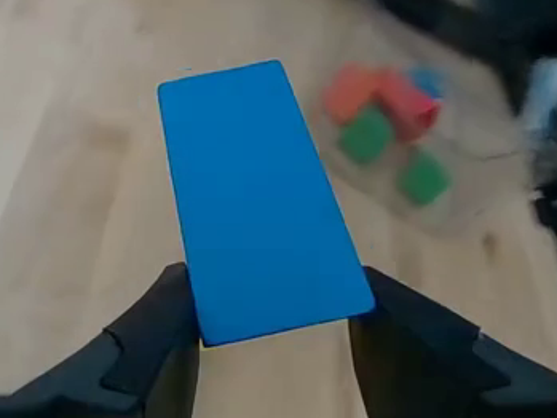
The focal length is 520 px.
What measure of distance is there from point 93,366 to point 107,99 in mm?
261

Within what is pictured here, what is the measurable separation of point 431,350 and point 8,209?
0.219 meters

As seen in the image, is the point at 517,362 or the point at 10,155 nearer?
the point at 517,362

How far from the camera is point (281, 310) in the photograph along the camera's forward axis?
0.088m

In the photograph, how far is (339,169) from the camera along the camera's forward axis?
0.375 meters

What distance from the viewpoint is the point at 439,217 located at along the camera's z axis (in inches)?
15.98

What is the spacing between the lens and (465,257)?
39.7cm

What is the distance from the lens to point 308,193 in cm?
9.8

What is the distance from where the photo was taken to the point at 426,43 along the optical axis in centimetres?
56.1

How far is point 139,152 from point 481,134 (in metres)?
0.351

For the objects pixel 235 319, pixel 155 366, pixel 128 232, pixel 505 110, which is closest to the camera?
pixel 155 366

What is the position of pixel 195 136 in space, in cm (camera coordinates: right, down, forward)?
(-1.7, -1.5, 10.6)

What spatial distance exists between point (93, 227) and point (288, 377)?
0.124 metres

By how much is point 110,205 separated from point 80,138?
4.4 cm

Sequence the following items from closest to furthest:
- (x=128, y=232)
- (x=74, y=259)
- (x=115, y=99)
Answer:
(x=74, y=259) → (x=128, y=232) → (x=115, y=99)

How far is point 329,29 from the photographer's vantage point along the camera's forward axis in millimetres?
475

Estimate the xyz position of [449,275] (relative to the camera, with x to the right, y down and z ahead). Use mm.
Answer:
(118, 46, 376)

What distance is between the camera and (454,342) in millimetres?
74

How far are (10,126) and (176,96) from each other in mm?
184

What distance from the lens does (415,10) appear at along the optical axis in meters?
0.558

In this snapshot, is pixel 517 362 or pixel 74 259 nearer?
pixel 517 362

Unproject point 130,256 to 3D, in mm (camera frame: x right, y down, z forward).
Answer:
(-75, 24, 253)

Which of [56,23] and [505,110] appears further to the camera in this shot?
[505,110]
